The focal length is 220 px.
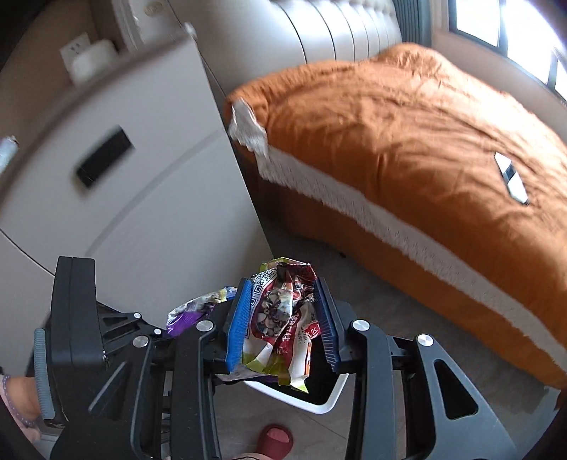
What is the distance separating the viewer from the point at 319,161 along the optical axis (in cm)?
43.6

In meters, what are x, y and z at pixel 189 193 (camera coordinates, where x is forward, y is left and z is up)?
(0.299, 0.139, 0.058)

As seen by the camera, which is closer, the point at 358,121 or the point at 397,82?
the point at 358,121

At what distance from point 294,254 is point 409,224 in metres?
0.520

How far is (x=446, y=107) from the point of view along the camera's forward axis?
1.519 feet

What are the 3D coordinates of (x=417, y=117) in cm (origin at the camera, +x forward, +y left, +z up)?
(43.0, -35.1, 30.0)

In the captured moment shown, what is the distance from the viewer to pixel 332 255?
0.819 metres

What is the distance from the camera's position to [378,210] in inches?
16.20

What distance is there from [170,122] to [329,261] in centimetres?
71.2

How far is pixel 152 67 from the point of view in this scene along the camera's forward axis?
15.5 cm

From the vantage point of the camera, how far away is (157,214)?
0.269 metres

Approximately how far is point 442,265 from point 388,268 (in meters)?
0.180

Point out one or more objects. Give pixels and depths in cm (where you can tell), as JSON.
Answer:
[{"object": "purple wrapper", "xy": [191, 316]}, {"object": "orange cover", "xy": [408, 142], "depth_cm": 37.0}, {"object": "white cabinet", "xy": [124, 184], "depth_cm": 20.8}]

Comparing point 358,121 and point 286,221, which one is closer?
point 358,121

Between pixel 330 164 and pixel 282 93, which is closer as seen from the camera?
pixel 330 164

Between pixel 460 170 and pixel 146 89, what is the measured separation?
1.746 ft

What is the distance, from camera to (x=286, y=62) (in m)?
0.487

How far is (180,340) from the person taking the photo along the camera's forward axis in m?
0.063
